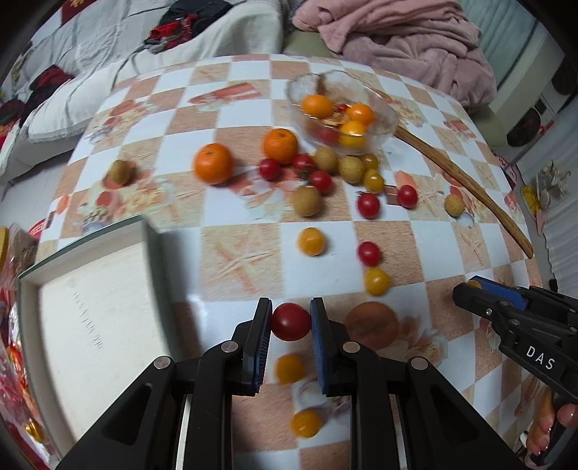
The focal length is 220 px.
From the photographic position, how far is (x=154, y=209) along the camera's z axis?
0.181 m

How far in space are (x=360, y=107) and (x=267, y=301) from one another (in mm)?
235

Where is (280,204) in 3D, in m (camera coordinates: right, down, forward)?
(-0.010, -0.038, 0.195)

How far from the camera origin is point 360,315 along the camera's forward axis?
0.167 metres

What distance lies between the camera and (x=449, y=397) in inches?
1.77

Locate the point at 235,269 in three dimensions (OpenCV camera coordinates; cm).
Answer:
(-4.4, 1.7, 17.0)

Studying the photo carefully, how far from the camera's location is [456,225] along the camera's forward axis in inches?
8.38

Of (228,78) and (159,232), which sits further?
(228,78)

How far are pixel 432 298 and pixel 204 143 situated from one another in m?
0.284

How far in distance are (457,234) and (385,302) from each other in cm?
13.5

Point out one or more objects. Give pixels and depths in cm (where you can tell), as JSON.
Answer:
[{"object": "pink blanket", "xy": [404, 32]}, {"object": "long curved wooden stick", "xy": [469, 188], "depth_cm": 23.4}, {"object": "red cherry tomato", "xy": [290, 322], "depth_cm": 10.9}, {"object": "glass bowl", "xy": [382, 119]}, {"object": "checkered table", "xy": [245, 253], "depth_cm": 17.6}]

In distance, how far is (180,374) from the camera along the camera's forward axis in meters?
0.067

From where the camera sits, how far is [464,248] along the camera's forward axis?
8.00 inches

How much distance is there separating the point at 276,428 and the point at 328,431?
4.1cm

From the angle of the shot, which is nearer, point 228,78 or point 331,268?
point 331,268

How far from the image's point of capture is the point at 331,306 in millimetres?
168

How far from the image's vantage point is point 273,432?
127 mm

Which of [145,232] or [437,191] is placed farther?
[437,191]
